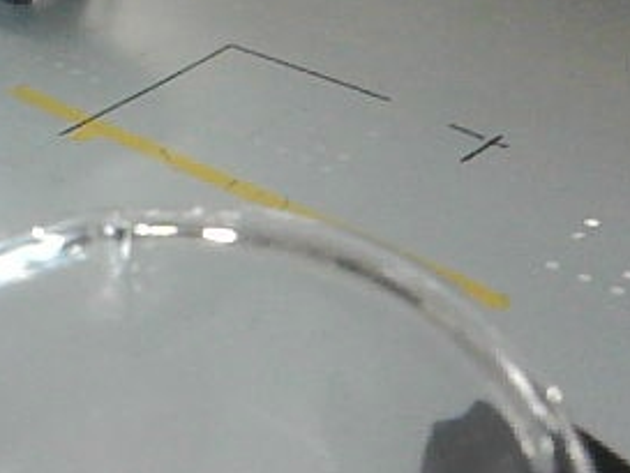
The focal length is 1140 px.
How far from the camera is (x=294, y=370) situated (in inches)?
4.56

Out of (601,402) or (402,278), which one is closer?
(402,278)

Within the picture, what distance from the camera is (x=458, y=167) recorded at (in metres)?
2.19

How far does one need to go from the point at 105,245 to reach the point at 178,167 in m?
2.04

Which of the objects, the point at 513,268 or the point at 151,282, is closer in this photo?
the point at 151,282

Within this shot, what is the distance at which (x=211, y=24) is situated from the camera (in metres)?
2.67

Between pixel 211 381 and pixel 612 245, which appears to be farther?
pixel 612 245

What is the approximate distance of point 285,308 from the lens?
115mm

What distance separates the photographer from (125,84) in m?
2.40

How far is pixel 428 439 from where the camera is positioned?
0.366 feet

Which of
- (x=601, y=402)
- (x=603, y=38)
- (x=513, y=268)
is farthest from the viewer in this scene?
(x=603, y=38)

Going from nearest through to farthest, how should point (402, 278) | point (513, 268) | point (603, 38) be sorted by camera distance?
point (402, 278) → point (513, 268) → point (603, 38)

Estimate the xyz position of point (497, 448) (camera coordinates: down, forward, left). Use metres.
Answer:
(0.019, 0.106, -0.016)

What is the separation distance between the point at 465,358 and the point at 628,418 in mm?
1620

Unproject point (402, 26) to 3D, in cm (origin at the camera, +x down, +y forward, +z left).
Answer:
(-49.5, 270.9, -20.4)

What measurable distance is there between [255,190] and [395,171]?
274 mm

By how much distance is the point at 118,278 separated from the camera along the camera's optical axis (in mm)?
115

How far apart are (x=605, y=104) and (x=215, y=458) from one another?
2409 mm

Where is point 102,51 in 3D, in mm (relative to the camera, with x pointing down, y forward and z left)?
(-417, 2519, 476)

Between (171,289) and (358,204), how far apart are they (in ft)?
6.41

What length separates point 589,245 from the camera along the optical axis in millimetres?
2003

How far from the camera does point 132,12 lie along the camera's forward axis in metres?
2.70

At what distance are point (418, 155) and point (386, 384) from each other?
2.12m
